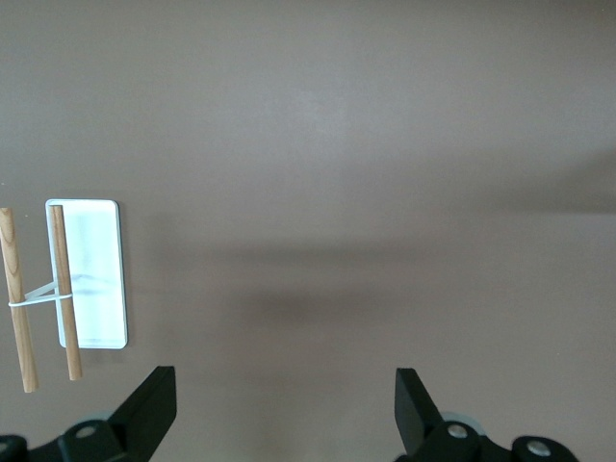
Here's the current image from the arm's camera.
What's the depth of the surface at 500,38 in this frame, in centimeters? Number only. 52.0
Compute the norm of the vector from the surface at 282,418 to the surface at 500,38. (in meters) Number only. 0.672
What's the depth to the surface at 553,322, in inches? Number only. 23.3
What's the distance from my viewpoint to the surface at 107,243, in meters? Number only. 0.569
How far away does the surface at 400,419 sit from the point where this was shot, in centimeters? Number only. 13.9
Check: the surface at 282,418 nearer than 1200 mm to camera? Yes
